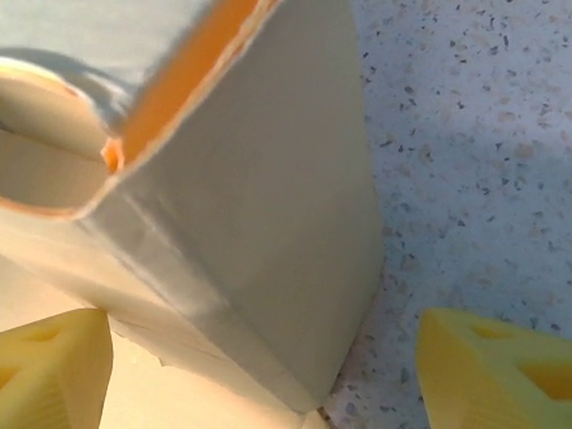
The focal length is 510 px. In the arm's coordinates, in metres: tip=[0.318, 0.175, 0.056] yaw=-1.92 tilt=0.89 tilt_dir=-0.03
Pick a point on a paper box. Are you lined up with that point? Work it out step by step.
Paper box: at (253, 205)
Spot straight below the gripper: (262, 333)
Error right in the picture: about 0.013 m
Error up in the picture: about 0.014 m
Picture right, in the arm's axes = (cos(yaw), sin(yaw)) = (cos(-1.92), sin(-1.92)) = (-0.342, -0.940)
Picture up, in the arm's axes = (-sin(yaw), cos(yaw)) = (0.940, -0.342)
Move = error right * picture right + error up * picture up = 0.013 * (-0.342, -0.940) + 0.014 * (0.940, -0.342) = (0.009, -0.017) m
New position = tip + move = (0.318, 0.175) + (0.009, -0.017) = (0.327, 0.158) m
Distance to move = sqrt(0.009^2 + (-0.017)^2) = 0.019 m
Lined up (within 0.02 m)? 0.019 < 0.02, so yes
